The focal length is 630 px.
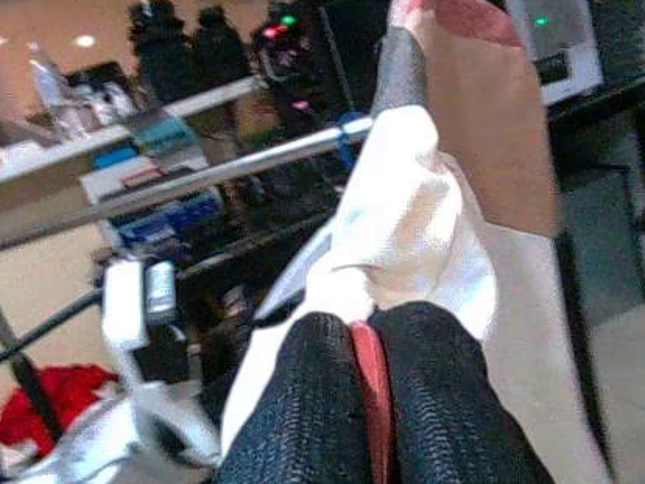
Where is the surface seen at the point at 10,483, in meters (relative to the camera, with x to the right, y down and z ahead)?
(-0.173, 0.134, 0.337)

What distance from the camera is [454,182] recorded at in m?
0.168

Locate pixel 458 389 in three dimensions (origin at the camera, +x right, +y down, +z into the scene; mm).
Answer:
(16, 17, 71)

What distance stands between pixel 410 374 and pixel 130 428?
265mm

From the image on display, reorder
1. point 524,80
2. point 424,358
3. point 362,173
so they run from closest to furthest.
point 424,358, point 362,173, point 524,80

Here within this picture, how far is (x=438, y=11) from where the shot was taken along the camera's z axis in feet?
0.712

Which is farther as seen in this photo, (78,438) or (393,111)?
(78,438)

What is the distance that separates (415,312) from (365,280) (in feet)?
0.191

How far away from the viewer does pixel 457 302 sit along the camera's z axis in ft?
0.506

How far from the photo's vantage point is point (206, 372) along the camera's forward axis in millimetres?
299

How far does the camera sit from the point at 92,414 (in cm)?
33.1

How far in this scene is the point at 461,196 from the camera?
0.549 ft

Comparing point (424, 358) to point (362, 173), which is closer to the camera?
point (424, 358)

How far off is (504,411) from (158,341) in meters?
0.209

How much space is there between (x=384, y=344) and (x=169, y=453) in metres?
0.256

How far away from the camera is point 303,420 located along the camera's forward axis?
0.065m

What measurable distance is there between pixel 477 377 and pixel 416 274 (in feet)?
0.252

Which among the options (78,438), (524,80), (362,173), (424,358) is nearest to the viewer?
(424,358)

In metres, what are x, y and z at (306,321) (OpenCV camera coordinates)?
(-0.002, 0.012, 0.090)

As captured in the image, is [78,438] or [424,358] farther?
[78,438]

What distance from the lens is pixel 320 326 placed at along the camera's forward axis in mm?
88

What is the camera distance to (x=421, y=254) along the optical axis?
153 millimetres
